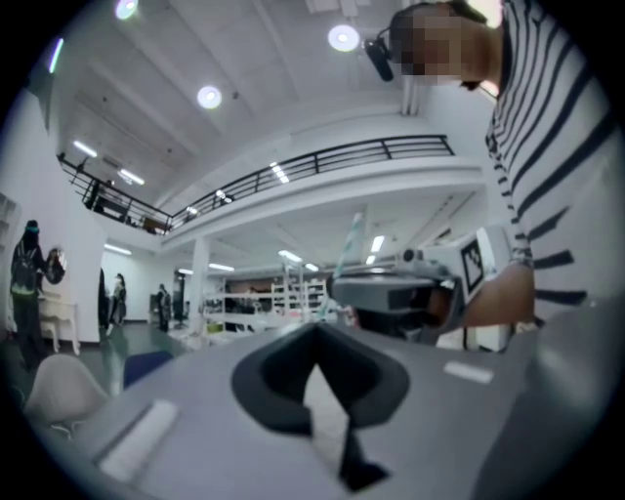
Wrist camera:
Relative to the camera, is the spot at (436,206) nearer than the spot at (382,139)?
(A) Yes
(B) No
(B)
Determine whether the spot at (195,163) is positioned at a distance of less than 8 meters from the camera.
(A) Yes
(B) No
(A)
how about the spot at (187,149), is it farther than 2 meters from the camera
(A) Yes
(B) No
(A)
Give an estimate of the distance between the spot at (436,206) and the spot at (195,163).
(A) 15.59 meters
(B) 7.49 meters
(B)
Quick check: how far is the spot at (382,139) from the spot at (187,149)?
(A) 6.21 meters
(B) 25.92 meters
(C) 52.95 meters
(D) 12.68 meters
(A)
